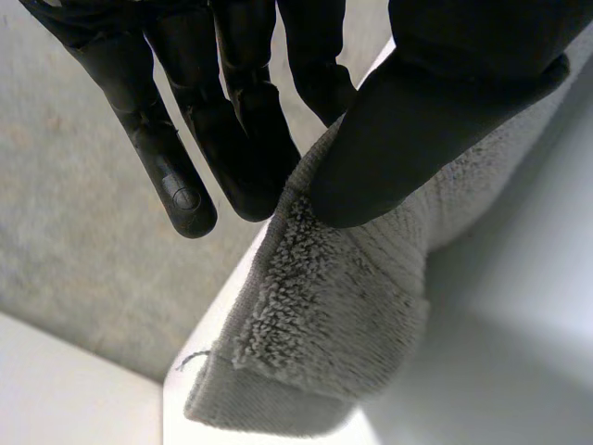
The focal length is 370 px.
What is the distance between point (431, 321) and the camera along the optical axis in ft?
0.807

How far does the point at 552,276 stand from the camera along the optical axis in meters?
0.199

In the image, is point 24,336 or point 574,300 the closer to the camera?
point 574,300

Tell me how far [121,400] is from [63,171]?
1.304ft

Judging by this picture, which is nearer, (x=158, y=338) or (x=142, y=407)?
(x=142, y=407)

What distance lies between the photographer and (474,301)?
229 millimetres

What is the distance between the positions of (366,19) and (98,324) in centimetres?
82.8

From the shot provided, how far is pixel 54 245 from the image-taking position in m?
0.630

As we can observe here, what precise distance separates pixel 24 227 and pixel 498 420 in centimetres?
71.6

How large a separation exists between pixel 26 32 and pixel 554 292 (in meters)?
0.780

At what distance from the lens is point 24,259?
61.7 centimetres

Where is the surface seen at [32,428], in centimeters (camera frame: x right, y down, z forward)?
(-32.7, 25.1, 44.7)

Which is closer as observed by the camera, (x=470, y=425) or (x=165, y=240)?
(x=470, y=425)

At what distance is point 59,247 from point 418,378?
2.098ft

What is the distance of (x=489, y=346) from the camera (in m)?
0.207

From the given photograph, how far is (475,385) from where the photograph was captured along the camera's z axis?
0.663 feet

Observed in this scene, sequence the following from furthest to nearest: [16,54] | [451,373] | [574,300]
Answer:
[16,54] → [451,373] → [574,300]

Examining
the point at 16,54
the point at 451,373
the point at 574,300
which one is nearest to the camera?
the point at 574,300

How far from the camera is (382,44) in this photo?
811 mm

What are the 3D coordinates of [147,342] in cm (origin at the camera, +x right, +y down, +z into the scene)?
(-29.0, 22.7, 70.1)

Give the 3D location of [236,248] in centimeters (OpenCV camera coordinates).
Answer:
(-12.3, 4.8, 74.2)

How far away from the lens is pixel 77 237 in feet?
2.102

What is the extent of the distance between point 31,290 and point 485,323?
70.6cm
